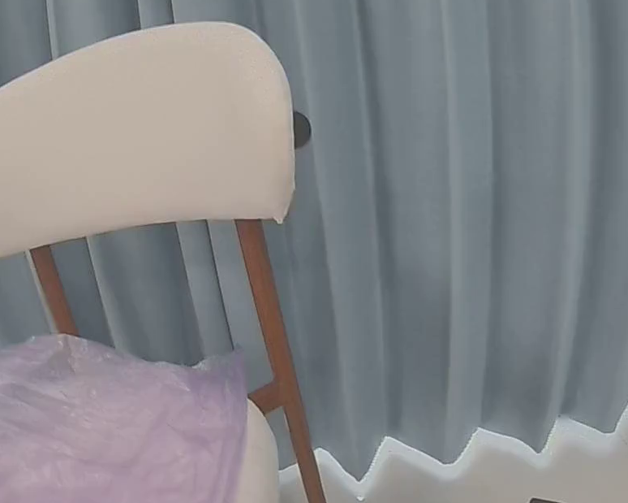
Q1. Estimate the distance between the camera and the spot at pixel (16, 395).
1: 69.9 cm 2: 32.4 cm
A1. 2

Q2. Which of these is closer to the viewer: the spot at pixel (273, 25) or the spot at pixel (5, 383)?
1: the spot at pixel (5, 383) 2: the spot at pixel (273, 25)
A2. 1

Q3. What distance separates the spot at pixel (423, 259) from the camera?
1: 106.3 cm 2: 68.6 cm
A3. 2

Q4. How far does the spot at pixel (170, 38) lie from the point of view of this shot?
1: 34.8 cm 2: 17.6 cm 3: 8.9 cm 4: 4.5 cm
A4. 1

